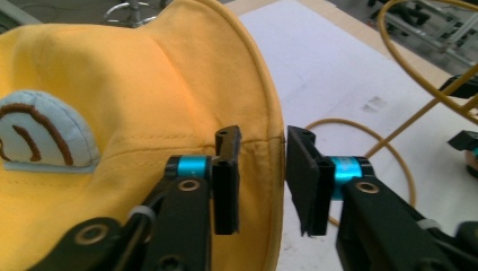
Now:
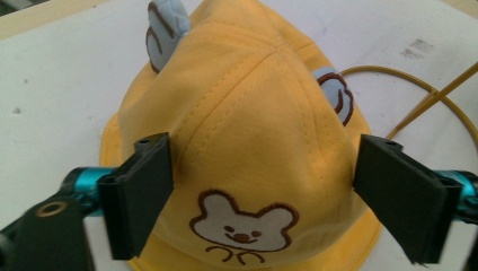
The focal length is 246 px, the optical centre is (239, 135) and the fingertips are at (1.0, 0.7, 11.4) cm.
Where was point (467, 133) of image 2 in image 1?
[404, 175]
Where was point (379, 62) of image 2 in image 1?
[343, 115]
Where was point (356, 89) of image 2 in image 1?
[324, 137]
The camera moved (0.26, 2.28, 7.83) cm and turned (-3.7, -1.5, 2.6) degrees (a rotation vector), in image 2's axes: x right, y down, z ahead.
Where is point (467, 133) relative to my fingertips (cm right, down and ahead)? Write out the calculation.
In image 1: (404, 175)
Lens distortion: small
Corrected for the turn = (404, 175) rotated by (3.7, 1.5, -2.6) degrees = (414, 152)
Disparity in x = 414 − 467 = -53 px
Pixels from centre = 414 − 239 = 175 px
Depth = (focal length × move right − pixels from centre × move ahead) ÷ disparity = (246 × 0.26 − 175 × 7.83) ÷ (-53) = (63.96 − 1370.25) ÷ (-53) = -1306.29 ÷ (-53) = 24.6 cm
Right of the camera ≈ 23.1 cm
Down from the camera ≈ -0.2 cm
Offset = (right, down, depth) − fingertips = (23.1, -0.2, 24.6) − (1.0, 0.7, 11.4) = (22.1, -0.9, 13.2) cm
Is that point where the fingertips would close? no
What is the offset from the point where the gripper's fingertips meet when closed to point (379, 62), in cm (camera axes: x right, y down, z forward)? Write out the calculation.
In image 1: (343, 115)
Lens distortion: small
Corrected for the turn = (343, 115) rotated by (3.7, 1.5, -2.6) degrees = (350, 94)
Disparity in y = 94 − 62 = 32 px
Pixels from centre = 94 − 135 = -41 px
Depth = (focal length × move down − pixels from centre × move ahead) ÷ disparity = (246 × 2.28 − (-41) × 7.83) ÷ 32 = (560.88 − (-321.03)) ÷ 32 = 881.91 ÷ 32 = 27.6 cm
Right of the camera ≈ 15.9 cm
Down from the camera ≈ -8.3 cm
Offset = (right, down, depth) − fingertips = (15.9, -8.3, 27.6) − (1.0, 0.7, 11.4) = (14.9, -9.0, 16.2) cm
Is that point where the fingertips would close? no
